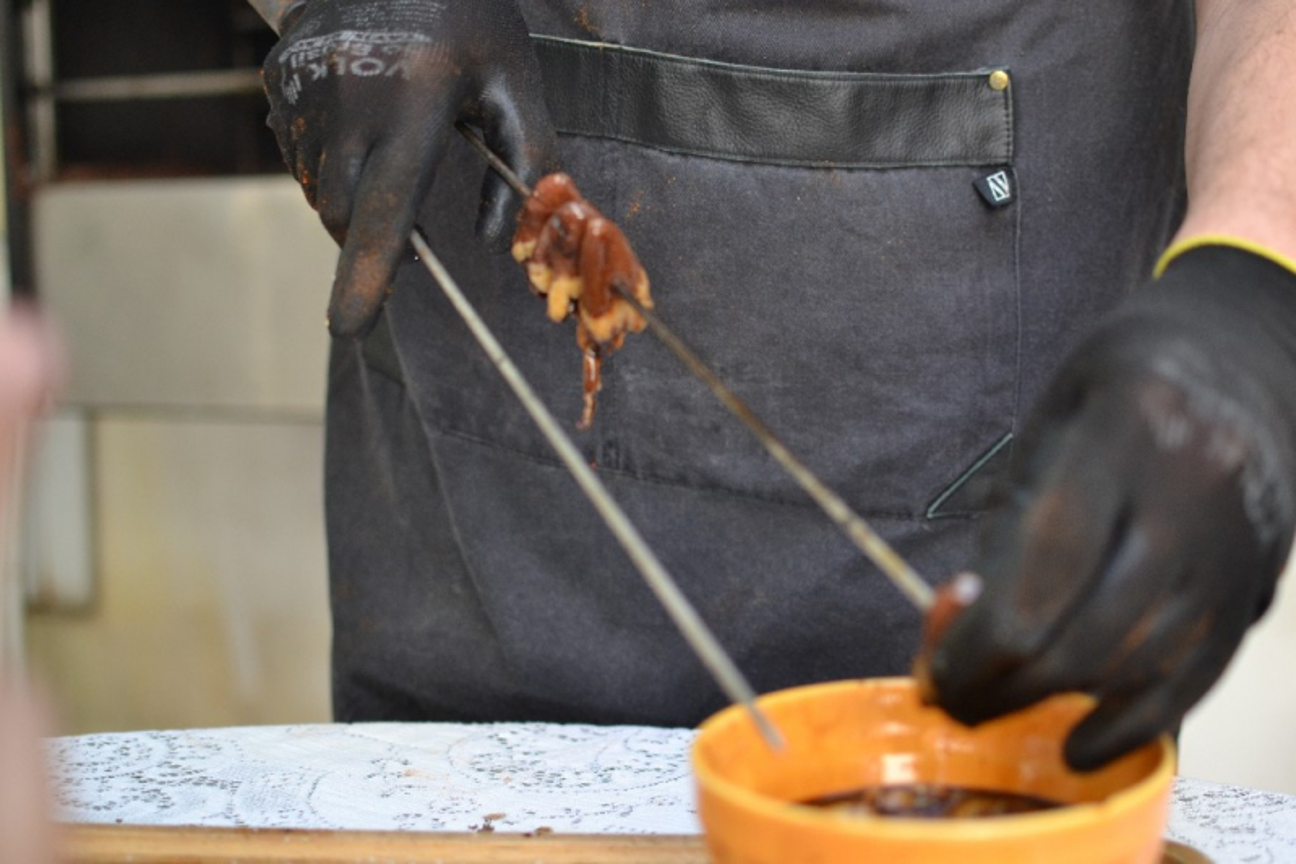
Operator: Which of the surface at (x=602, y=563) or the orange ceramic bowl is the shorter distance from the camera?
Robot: the orange ceramic bowl
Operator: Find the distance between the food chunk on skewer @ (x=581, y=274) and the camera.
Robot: around 35.2 in
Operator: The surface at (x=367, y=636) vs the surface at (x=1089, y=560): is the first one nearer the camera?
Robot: no
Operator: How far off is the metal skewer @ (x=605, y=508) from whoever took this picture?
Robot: around 29.5 in
